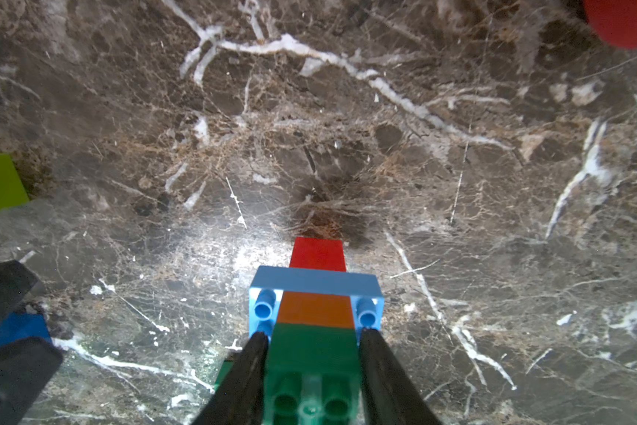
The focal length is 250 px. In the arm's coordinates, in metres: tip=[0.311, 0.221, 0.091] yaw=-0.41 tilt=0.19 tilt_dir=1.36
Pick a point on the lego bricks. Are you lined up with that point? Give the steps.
Lego bricks: pixel (315, 307)
Where the gripper would land: (317, 343)
Error right in the picture ≈ -0.001 m
Error up in the picture ≈ 0.006 m
Picture right, in the arm's axes = (cos(yaw), sin(yaw)) = (cos(-0.41), sin(-0.41)) = (0.917, -0.399)
Picture up, in the arm's axes = (-sin(yaw), cos(yaw)) = (0.399, 0.917)
Move = error right × picture right + error up × picture up = -0.001 × (0.917, -0.399) + 0.006 × (0.399, 0.917) = (0.001, 0.006) m
Target = tip + move = (0.311, 0.221) + (0.001, 0.006) = (0.312, 0.227) m
Length of the move = √(0.001² + 0.006²) = 0.006 m
Lined up (within 0.02 m)? 0.006 < 0.02, so yes
